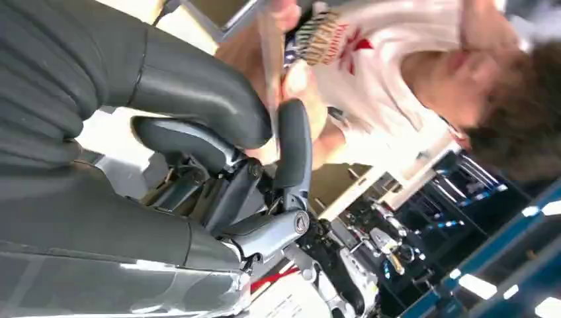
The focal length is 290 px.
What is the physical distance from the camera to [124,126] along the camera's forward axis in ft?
1.702

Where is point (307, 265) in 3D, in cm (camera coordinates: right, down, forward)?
(15.2, 60.4, 164.8)

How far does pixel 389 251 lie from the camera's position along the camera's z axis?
143.10 inches

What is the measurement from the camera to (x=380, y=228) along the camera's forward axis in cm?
382.5

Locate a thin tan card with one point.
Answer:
[269,79]

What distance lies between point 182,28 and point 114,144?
0.249 m

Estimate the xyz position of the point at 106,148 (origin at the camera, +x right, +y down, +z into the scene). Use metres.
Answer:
(-0.325, -0.024, 0.528)

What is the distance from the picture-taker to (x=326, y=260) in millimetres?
1767

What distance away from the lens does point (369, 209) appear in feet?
13.364

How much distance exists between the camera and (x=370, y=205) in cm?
407.8

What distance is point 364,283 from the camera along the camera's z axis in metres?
1.705

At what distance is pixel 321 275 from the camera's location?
1.645 m
